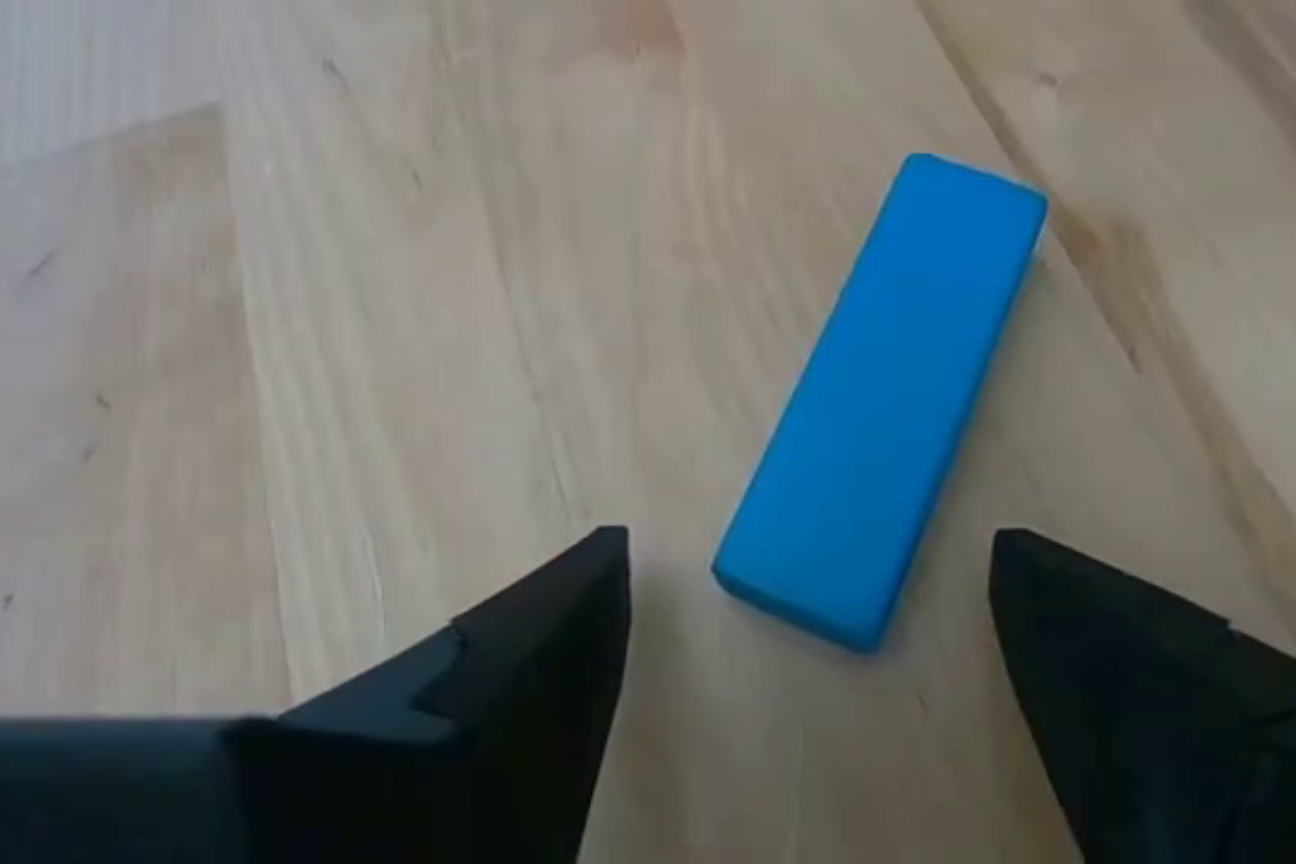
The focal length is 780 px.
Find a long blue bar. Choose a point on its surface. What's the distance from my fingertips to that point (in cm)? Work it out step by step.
Where the fingertips would meet: at (817, 576), depth ≈ 11.0 cm
Long blue bar: at (882, 399), depth ≈ 11.0 cm
Forward = object depth - fingertip depth = 11.0 - 11.0 = 0.0 cm
Right of the fingertips ≈ 0.9 cm
Down from the fingertips ≈ -2.5 cm
Total distance = sqrt(forward^2 + right^2 + down^2) = sqrt(0.0^2 + 0.9^2 + (-2.5)^2) = 2.7 cm
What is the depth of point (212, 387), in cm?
13.3
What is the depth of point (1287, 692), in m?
0.062
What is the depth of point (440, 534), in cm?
12.1
